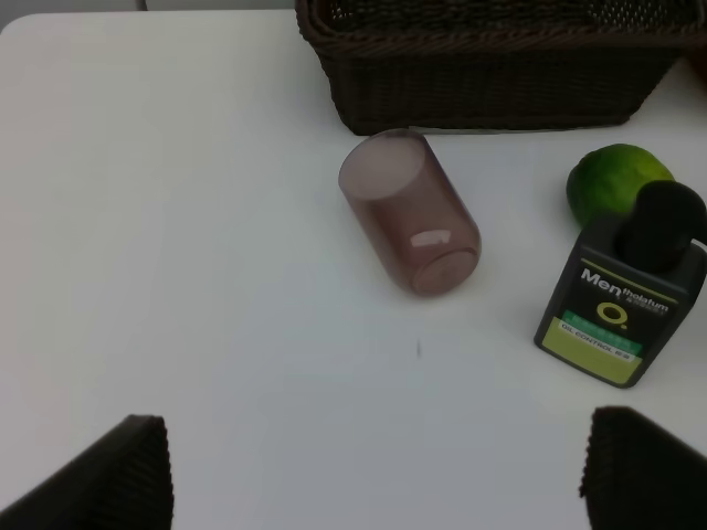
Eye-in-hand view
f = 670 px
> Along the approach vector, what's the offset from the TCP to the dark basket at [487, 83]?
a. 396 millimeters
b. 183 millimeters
a
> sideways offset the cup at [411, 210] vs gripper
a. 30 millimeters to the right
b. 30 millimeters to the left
a
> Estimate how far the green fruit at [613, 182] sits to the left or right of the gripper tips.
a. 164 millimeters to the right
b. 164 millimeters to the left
a
